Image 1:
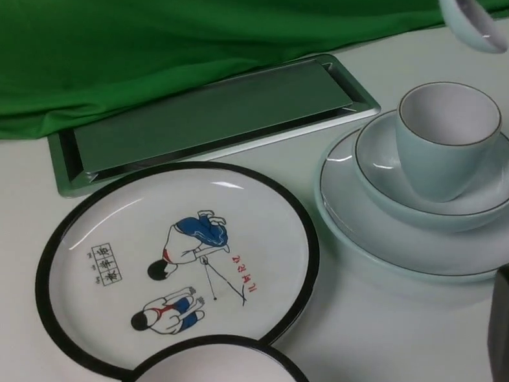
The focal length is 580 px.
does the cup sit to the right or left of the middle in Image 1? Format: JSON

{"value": "right"}

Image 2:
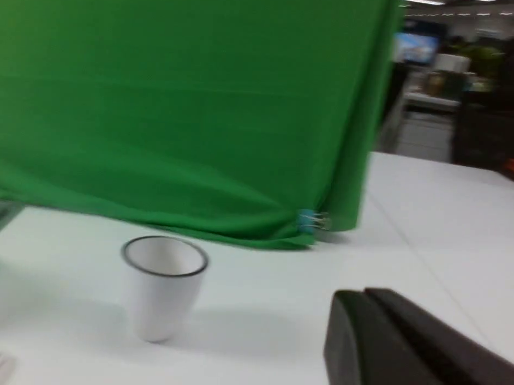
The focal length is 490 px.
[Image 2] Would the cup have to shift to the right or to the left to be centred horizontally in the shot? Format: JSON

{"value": "right"}

